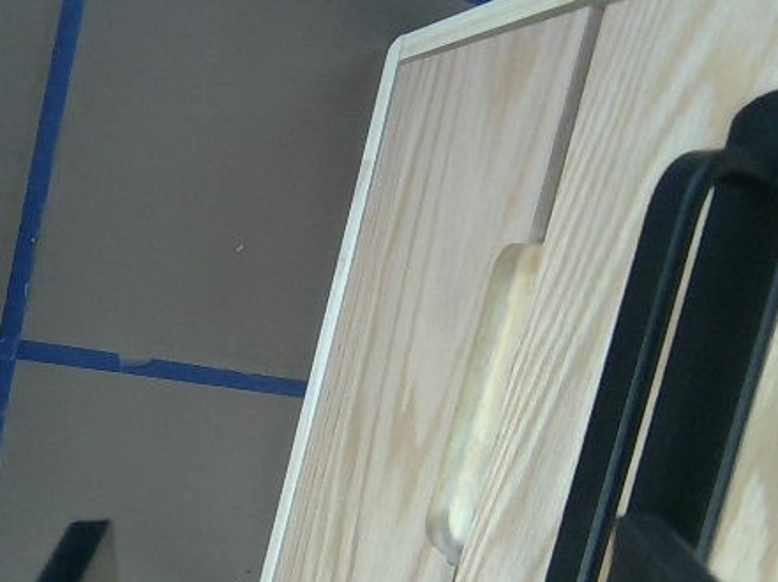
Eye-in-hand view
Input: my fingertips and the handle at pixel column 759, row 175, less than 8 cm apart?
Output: No
